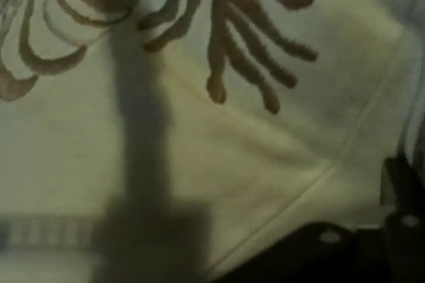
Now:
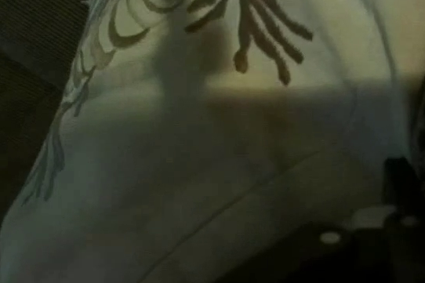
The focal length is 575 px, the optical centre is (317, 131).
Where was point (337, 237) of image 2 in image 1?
on the gripper
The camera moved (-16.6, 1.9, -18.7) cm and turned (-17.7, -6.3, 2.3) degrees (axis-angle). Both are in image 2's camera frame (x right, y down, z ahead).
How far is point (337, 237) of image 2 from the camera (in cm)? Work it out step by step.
Same point in image 1: it moves with the camera, so can't triangulate
Depth by eye ≈ 11.9 cm
